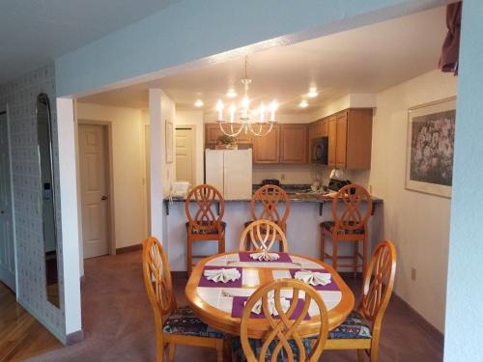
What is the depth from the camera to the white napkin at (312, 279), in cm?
198.9
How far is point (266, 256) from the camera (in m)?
2.413
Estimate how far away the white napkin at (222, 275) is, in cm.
201.8
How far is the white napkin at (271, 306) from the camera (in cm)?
162.7
